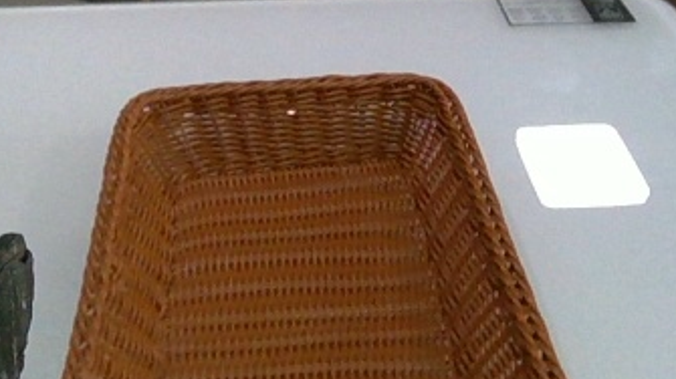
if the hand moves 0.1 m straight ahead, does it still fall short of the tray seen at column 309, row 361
Yes
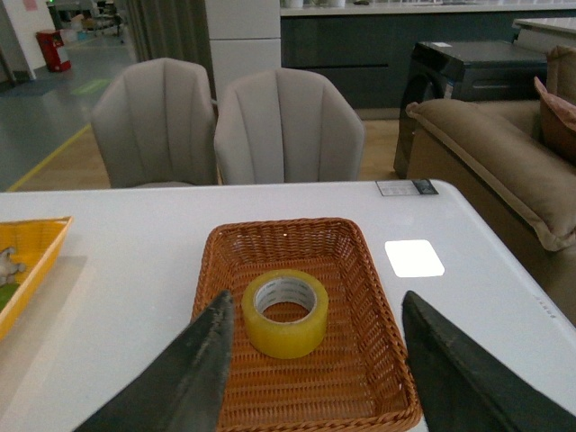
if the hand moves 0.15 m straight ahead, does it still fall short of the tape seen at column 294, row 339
Yes
